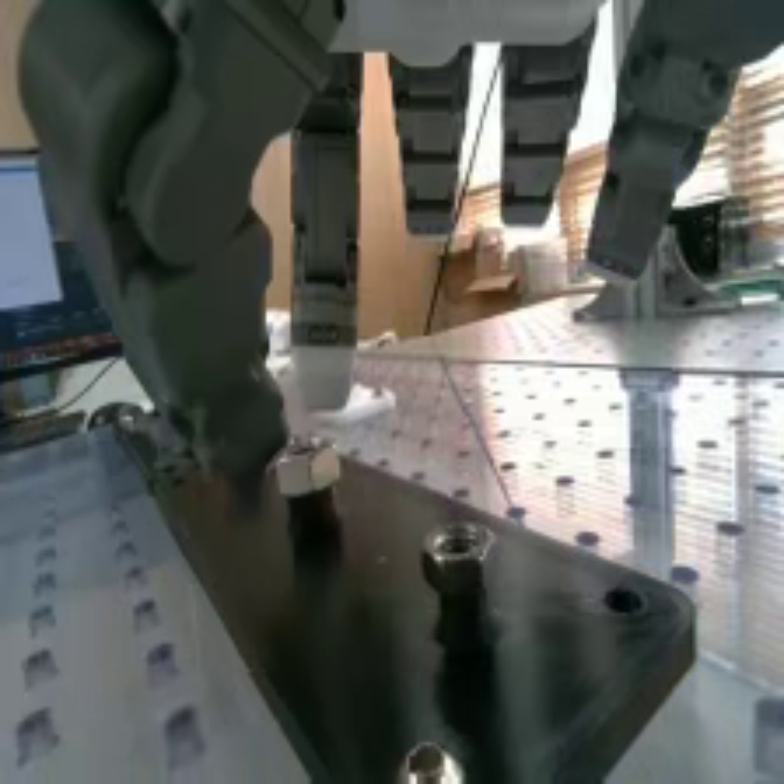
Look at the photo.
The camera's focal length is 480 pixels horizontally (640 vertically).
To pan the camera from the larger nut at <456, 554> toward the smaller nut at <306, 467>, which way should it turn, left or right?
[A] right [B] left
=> [B] left
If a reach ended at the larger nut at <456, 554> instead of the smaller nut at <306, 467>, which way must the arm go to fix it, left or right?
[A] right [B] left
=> [B] left
